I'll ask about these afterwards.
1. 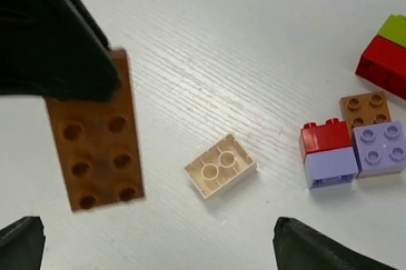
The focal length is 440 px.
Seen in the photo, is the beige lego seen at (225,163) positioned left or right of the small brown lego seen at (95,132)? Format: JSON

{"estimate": "right"}

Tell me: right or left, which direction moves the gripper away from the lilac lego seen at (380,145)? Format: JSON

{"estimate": "left"}

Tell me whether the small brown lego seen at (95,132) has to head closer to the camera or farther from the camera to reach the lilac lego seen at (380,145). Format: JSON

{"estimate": "farther"}

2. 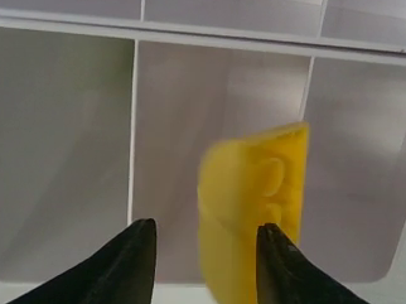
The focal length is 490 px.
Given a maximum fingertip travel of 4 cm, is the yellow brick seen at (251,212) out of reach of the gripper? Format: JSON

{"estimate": false}

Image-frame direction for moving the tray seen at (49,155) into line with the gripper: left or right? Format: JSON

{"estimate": "right"}

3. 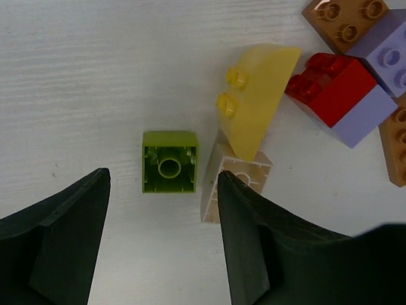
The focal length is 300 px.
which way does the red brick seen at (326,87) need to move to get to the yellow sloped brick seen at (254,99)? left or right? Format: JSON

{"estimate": "left"}

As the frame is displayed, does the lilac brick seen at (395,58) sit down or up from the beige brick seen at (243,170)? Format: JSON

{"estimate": "up"}

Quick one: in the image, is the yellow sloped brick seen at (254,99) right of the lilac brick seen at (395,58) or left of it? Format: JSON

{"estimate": "left"}

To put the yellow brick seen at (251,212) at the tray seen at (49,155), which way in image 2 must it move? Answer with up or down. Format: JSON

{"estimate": "up"}

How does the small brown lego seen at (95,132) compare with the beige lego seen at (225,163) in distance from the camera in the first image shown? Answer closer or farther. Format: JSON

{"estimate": "closer"}

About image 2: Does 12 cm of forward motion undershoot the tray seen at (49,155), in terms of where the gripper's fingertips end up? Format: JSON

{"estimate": false}

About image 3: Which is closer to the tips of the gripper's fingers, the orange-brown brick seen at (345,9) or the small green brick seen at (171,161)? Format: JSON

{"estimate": "small green brick"}

